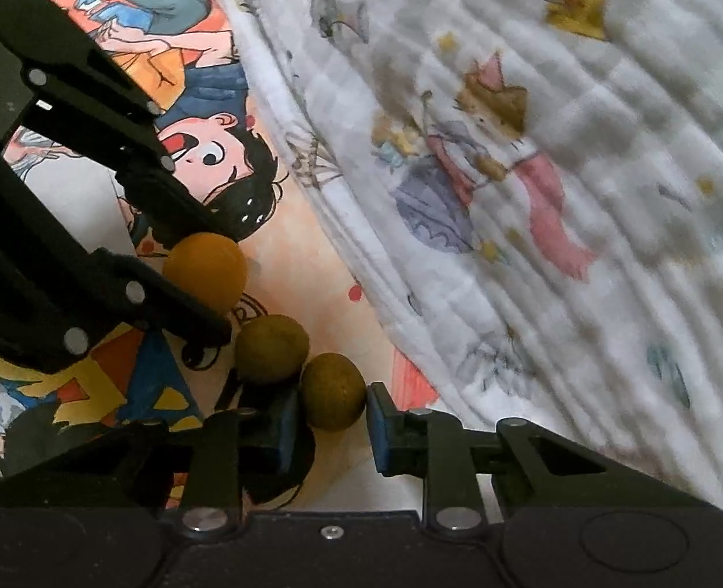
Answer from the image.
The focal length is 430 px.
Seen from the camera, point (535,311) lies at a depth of 14.5 cm.
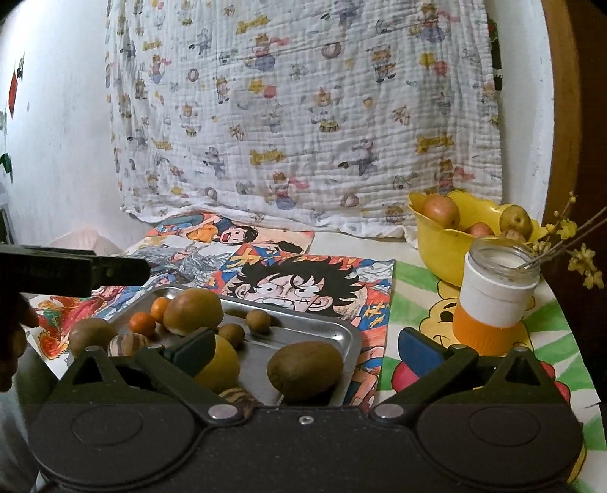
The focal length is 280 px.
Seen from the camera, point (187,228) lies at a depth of 58.9 cm.
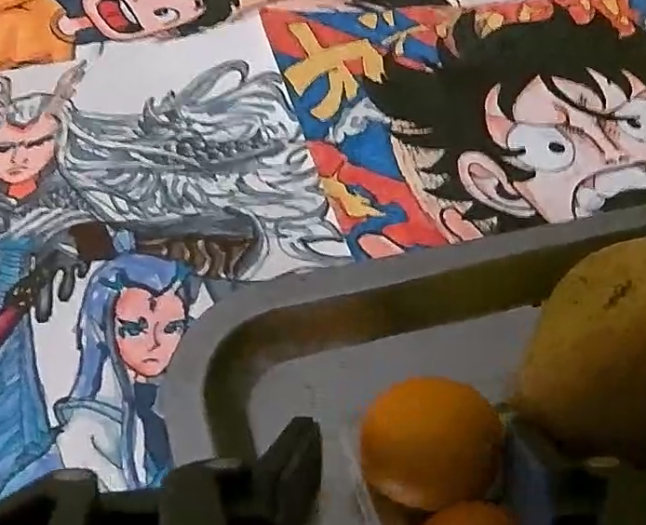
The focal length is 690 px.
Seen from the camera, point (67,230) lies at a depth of 22.5 cm.
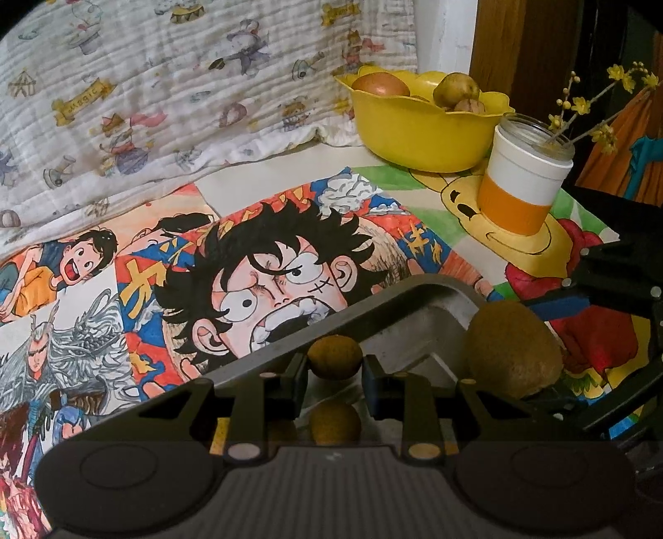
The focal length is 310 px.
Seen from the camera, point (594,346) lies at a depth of 18.5 cm.
